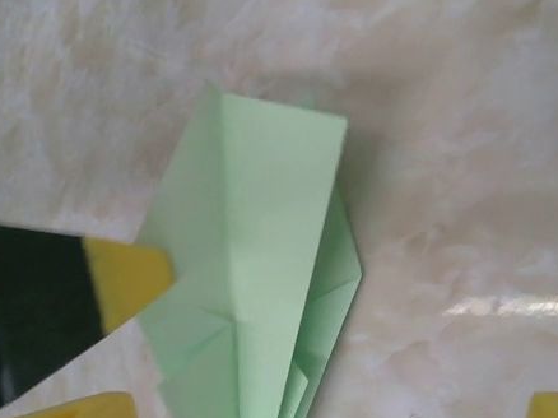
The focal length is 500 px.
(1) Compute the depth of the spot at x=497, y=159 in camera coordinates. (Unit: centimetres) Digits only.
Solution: 16.9
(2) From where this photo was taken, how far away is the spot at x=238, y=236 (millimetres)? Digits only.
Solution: 201
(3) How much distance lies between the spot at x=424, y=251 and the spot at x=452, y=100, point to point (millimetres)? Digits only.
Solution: 58
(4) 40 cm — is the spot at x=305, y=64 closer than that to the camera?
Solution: yes
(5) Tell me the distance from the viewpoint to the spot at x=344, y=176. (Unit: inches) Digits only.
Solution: 8.5
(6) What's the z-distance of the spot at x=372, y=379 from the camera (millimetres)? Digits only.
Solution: 193
